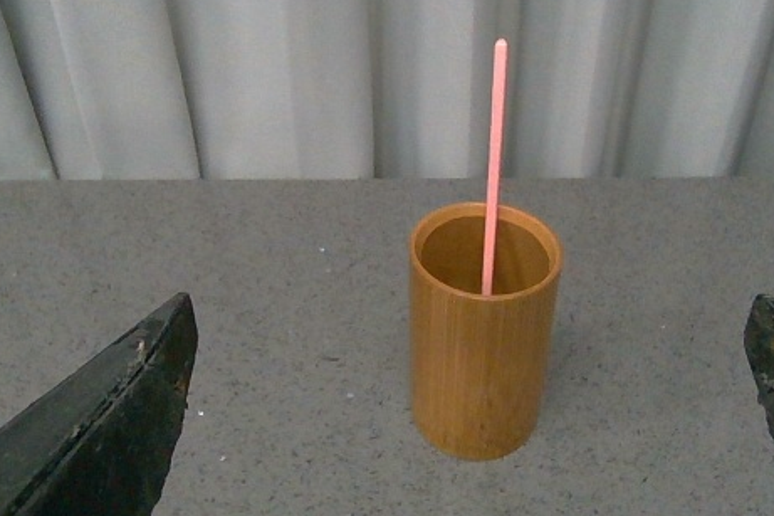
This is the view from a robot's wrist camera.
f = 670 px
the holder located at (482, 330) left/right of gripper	right
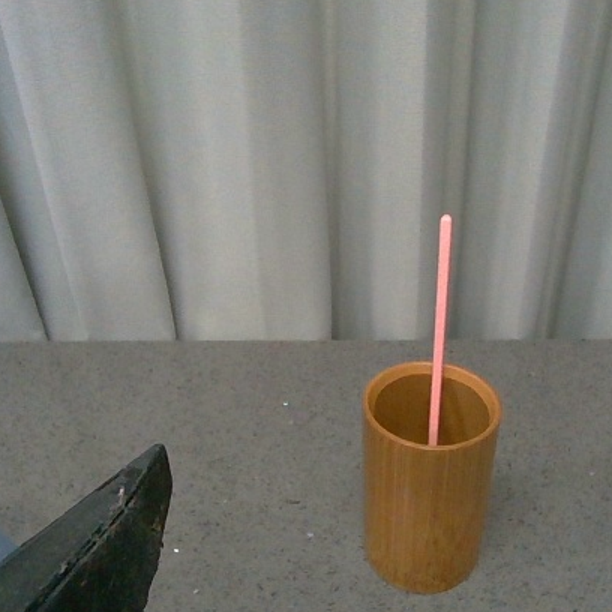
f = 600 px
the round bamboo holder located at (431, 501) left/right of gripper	right
